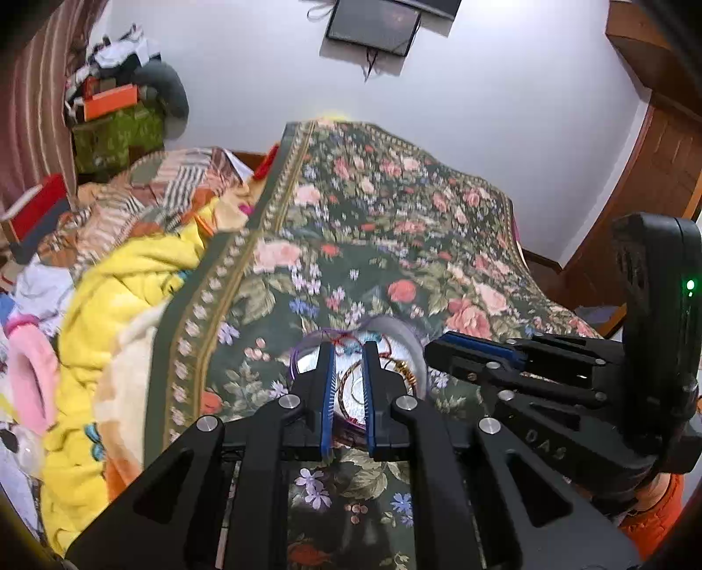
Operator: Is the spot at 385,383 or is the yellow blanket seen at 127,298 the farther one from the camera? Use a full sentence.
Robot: From the camera's viewpoint, the farther of the spot at 385,383 and the yellow blanket seen at 127,298 is the yellow blanket seen at 127,298.
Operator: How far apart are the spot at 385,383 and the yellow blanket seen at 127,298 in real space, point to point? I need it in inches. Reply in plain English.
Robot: Straight-line distance, the spot at 385,383 to the yellow blanket seen at 127,298: 11.9 inches.
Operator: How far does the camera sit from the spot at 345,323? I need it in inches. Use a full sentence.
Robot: Looking through the camera, the spot at 345,323 is about 9.1 inches away.
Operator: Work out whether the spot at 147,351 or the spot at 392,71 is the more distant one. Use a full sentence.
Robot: From the camera's viewpoint, the farther of the spot at 147,351 and the spot at 392,71 is the spot at 392,71.
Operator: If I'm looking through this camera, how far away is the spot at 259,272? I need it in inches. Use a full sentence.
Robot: From the viewpoint of this photo, the spot at 259,272 is 9.4 inches away.
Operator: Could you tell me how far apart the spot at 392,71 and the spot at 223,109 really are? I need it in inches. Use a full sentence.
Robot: In the real scene, the spot at 392,71 and the spot at 223,109 are separated by 34.9 inches, point to point.
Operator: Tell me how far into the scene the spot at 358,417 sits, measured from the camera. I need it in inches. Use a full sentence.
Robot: Relative to the camera, the spot at 358,417 sits at a depth of 6.2 inches.
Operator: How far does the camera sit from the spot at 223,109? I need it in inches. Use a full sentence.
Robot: The estimated depth of the spot at 223,109 from the camera is 43.0 inches.
